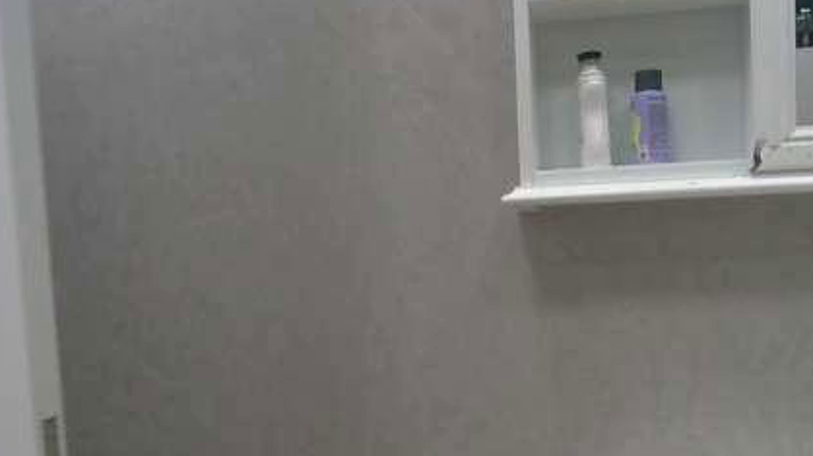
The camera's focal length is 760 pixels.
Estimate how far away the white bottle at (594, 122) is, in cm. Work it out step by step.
Actual size ≈ 13.5 cm
Edge pixels: (592, 51), (596, 165)
Size in pixels = √((596 - 592)² + (165 - 51)²) = 114 px
Distance from the camera = focal length × actual size / size in pixels = 760 × 13.5 / 114 = 90.0 cm
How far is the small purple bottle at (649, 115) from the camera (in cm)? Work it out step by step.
Actual size ≈ 10.8 cm
Edge pixels: (646, 70), (653, 161)
Size in pixels = √((653 - 646)² + (161 - 70)²) = 91 px
Distance from the camera = focal length × actual size / size in pixels = 760 × 10.8 / 91 = 90.2 cm
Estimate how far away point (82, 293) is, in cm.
109.8
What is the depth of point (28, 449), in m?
0.533
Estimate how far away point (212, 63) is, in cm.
103.9
